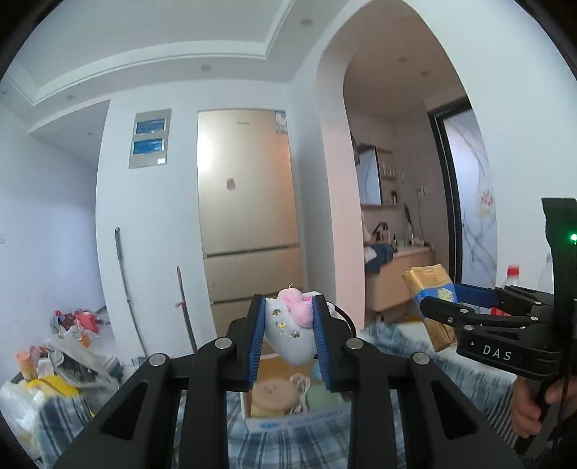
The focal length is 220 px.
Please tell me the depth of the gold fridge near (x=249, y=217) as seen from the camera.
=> 113.8 cm
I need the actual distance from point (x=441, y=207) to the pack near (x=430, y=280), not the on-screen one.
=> 206.1 cm
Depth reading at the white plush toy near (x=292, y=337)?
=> 10.5 cm
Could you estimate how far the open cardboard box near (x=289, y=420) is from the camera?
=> 26.3 cm
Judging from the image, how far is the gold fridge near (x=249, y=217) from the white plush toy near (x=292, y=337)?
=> 106.9 cm
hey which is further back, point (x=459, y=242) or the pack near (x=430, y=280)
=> point (x=459, y=242)
